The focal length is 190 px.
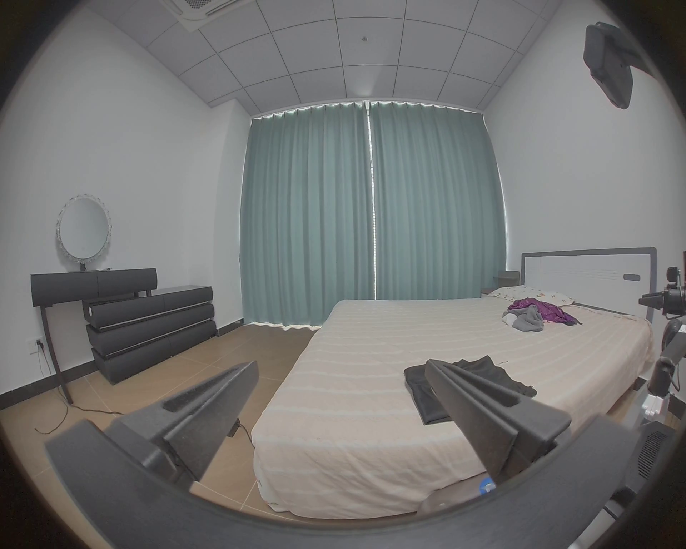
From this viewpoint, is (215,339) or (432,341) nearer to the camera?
(432,341)

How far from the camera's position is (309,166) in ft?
6.60

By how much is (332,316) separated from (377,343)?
0.50m

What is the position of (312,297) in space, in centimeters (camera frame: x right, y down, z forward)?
(-34.4, 26.2, 211.7)

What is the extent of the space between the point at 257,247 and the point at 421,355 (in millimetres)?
2107

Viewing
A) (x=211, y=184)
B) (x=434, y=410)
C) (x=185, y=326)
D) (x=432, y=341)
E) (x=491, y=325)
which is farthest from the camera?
(x=211, y=184)

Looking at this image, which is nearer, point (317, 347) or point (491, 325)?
point (317, 347)

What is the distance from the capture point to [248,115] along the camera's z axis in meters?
1.94

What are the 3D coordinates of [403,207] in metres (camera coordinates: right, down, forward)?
(0.676, -0.750, 1.927)

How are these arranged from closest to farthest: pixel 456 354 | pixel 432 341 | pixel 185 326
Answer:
1. pixel 456 354
2. pixel 432 341
3. pixel 185 326

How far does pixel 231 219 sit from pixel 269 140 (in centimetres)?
119.3

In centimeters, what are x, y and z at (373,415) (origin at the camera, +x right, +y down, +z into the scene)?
(6.7, 30.6, 34.0)

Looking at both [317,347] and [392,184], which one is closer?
[317,347]

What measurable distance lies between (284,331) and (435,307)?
162.4 cm

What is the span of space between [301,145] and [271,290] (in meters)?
1.85

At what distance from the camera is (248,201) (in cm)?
210.0

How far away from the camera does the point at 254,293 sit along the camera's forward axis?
7.127ft

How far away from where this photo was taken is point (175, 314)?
1262 millimetres

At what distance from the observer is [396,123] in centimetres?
185.9

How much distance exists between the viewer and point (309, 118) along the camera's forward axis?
1959mm

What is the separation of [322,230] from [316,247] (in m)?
0.21

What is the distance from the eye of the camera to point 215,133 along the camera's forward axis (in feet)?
5.28

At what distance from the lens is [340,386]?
0.45 metres
